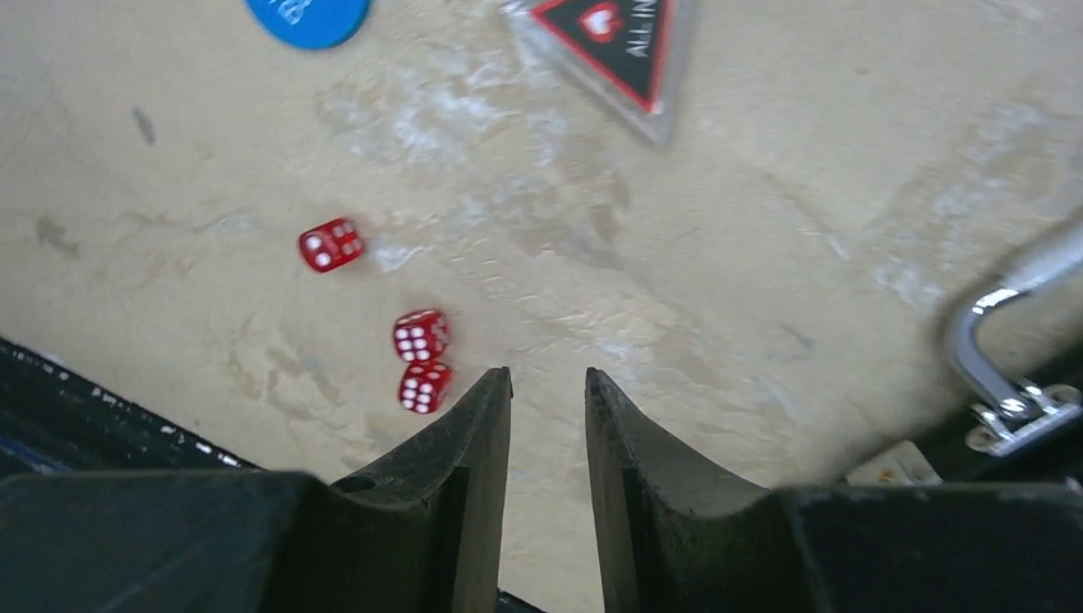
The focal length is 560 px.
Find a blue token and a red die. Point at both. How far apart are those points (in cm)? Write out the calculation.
Blue token: at (313, 24), depth ≈ 19.7 cm
Red die: at (332, 245), depth ≈ 21.3 cm
Offset in the image plane ≈ 7.8 cm
Depth offset = 21.3 - 19.7 = 1.6 cm
Straight-line distance = √(offset in the image plane² + depth offset²) = √(7.8² + 1.6²) = 8.0 cm
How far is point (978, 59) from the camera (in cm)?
17.5
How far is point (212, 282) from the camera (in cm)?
24.8
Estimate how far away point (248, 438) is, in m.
0.277
